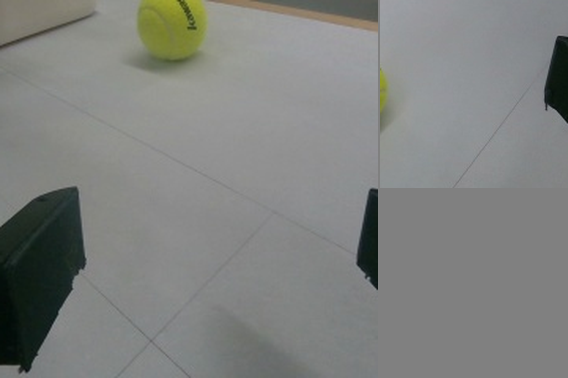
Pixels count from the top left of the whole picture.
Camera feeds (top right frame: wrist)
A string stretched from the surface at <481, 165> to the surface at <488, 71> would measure one hundred sixteen millimetres.
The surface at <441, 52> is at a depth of three hundred twenty-one millimetres.
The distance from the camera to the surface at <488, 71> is three hundred thirty-three millimetres.
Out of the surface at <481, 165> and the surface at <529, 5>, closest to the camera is the surface at <481, 165>.
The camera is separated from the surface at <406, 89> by two hundred seventy-eight millimetres.
